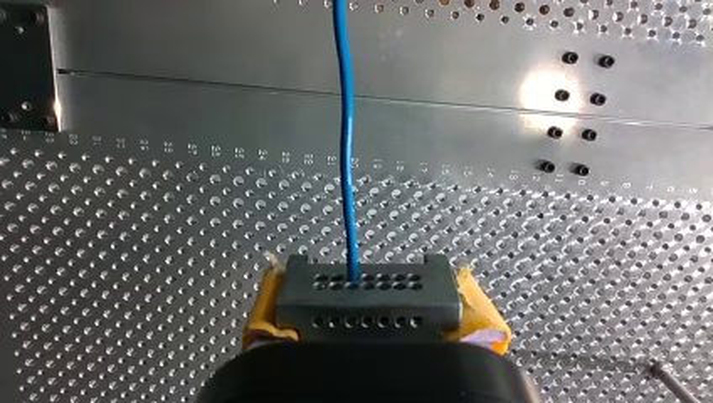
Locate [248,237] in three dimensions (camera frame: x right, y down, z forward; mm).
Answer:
(-101, 20, 461)

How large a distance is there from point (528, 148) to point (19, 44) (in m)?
0.426

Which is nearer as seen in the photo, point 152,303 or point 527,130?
point 527,130

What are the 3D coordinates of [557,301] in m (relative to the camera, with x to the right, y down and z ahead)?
(0.189, 0.081, 0.482)

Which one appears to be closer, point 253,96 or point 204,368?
point 253,96

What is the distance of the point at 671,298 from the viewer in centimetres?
48.2

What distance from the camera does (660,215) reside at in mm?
457

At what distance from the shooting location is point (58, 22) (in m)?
0.403

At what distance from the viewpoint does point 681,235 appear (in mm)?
462

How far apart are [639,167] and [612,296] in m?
0.125

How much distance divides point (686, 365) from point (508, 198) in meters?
0.259

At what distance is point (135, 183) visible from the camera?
0.445 meters

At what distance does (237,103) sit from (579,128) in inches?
11.37

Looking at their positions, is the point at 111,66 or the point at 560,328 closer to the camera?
the point at 111,66

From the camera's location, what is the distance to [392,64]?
16.32 inches

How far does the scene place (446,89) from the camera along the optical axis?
42.1cm

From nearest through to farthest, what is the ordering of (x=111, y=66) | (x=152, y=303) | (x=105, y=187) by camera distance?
(x=111, y=66) < (x=105, y=187) < (x=152, y=303)

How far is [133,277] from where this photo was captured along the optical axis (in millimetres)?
471

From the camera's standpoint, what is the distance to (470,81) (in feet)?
1.375

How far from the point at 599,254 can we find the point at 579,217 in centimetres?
4.3

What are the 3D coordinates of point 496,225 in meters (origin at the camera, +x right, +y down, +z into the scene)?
(0.125, 0.009, 0.458)

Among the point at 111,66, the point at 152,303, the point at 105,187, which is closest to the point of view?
the point at 111,66

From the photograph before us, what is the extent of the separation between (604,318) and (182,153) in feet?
1.377
